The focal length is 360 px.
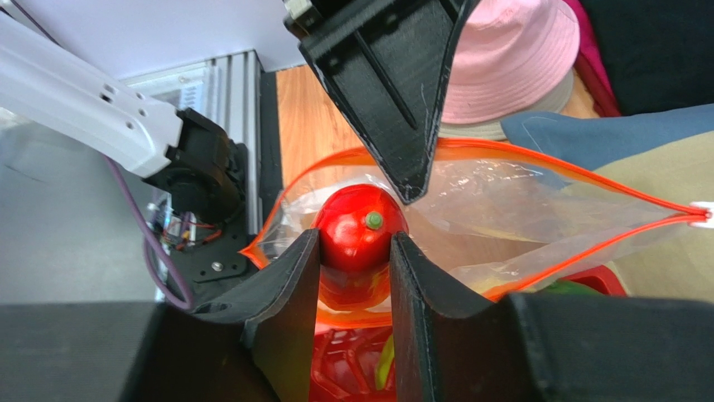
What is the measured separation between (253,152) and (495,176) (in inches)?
15.63

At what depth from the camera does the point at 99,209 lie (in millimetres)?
520

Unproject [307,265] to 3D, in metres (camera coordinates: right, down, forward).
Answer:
(-0.014, 0.021, 0.113)

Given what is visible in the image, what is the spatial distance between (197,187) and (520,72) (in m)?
0.39

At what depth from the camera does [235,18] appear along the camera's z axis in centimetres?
58.7

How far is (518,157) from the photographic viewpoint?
0.650 feet

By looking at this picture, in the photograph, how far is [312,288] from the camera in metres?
0.12

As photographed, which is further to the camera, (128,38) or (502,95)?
(128,38)

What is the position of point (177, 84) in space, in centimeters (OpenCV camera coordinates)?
(-30.6, -20.2, 62.5)

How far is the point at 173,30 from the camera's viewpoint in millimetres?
592

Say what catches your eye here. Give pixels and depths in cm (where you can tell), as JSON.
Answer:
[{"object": "zipper", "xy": [544, 163]}, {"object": "red toy tomato", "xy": [360, 225], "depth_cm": 14.0}]

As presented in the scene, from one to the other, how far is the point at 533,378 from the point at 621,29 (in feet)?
2.02

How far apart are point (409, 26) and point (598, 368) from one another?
15.2 cm

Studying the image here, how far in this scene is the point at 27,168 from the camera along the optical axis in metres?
0.58

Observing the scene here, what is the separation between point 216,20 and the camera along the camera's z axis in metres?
0.59

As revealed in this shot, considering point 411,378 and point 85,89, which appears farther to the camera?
point 85,89

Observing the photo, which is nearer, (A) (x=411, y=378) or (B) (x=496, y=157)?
(A) (x=411, y=378)

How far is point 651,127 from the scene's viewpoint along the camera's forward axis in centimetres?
31.2
